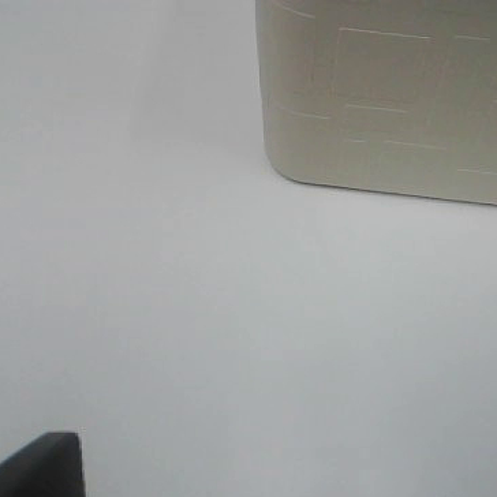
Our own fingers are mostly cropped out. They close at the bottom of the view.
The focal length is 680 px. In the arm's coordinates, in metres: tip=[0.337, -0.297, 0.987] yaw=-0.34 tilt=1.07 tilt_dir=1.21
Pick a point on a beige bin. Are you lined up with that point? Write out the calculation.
Beige bin: pixel (469, 96)
Where the gripper would land if it went straight down: below the image
Offset right in the image: about 0.100 m
Offset up in the image: about 0.279 m
Image right, in the arm's axes = (cos(yaw), sin(yaw)) = (cos(-0.34), sin(-0.34)) = (0.943, -0.333)
Image up, in the arm's axes = (-sin(yaw), cos(yaw)) = (0.333, 0.943)
Move = offset right * image right + offset up * image up = 0.100 * (0.943, -0.333) + 0.279 * (0.333, 0.943) = (0.187, 0.230) m
Goal = tip + move = (0.337, -0.297) + (0.187, 0.230) = (0.524, -0.067) m
Length of the move = sqrt(0.187^2 + 0.230^2) = 0.296 m
Lined up (within 0.02 m)? 0.296 >= 0.02, so no
